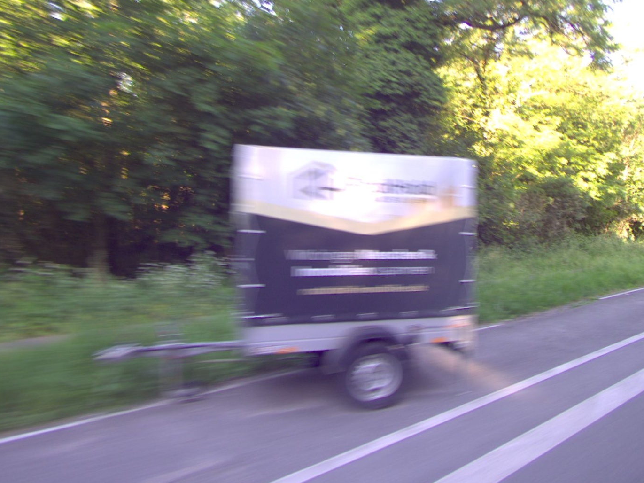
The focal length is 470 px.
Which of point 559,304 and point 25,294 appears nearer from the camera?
point 25,294

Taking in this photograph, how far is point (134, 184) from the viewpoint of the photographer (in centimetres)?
922

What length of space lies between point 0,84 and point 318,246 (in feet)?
21.0

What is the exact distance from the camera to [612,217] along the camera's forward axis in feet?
90.0

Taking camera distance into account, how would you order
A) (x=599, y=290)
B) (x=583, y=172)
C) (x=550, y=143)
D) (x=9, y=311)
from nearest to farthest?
(x=9, y=311) → (x=599, y=290) → (x=550, y=143) → (x=583, y=172)

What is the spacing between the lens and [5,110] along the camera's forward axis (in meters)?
7.11

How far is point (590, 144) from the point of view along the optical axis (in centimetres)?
2350

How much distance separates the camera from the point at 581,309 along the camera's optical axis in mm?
8483

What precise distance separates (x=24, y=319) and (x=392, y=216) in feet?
20.5

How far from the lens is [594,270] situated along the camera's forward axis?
11989mm

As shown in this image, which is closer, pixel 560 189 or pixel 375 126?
pixel 375 126

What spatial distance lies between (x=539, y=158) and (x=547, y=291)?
41.6 feet

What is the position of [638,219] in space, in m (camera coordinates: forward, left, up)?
(26.40, -18.77, 1.27)

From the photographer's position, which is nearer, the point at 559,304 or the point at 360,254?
the point at 360,254

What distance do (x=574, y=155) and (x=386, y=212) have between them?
21.3 m

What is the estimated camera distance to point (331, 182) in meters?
4.06

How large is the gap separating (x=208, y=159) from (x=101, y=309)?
3409 millimetres

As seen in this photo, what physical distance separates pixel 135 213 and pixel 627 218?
27.1 m

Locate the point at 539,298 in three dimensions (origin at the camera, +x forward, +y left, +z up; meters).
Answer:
(9.05, -4.33, -1.08)

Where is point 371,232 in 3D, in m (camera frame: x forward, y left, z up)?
(4.11, -0.45, 0.08)

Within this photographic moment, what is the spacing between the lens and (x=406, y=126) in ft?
42.9

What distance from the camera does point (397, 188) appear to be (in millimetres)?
4193

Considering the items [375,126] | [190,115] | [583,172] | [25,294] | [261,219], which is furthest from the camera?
[583,172]
